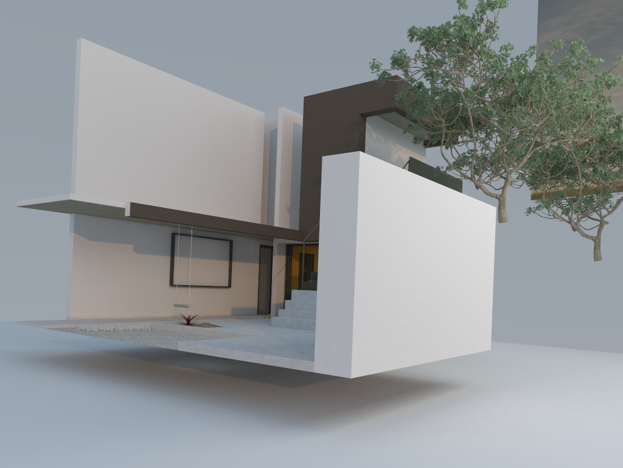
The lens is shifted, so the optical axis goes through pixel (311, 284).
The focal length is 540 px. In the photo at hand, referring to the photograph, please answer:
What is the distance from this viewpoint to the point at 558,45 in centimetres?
978

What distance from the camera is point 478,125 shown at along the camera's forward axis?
11.4 m

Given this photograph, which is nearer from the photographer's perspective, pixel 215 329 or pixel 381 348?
pixel 381 348

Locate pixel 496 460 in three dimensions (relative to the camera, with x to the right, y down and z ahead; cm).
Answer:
(175, 166, 509)

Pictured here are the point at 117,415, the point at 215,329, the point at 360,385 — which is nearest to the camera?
the point at 117,415

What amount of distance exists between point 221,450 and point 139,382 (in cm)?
365

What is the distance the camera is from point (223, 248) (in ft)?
47.0

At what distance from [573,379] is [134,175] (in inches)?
399

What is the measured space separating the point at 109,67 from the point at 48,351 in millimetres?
6186

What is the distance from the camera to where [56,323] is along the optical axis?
32.7 feet

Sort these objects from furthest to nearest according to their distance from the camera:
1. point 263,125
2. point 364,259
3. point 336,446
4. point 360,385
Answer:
point 263,125, point 360,385, point 364,259, point 336,446

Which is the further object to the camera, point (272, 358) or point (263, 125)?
point (263, 125)

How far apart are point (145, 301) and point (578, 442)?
31.4ft

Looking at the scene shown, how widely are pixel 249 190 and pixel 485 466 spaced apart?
11.5 meters

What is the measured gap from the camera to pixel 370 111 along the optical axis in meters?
12.8

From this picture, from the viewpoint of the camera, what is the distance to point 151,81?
12433 millimetres

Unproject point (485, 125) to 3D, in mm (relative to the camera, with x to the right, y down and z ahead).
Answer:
(3533, -3218, 10888)

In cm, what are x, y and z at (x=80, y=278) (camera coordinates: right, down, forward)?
(-481, -14, 1120)

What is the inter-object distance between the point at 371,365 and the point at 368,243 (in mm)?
1338

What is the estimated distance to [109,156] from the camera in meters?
11.6

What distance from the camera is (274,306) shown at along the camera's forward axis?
14851 millimetres

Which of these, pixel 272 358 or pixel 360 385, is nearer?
pixel 272 358

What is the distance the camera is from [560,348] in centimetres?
1599
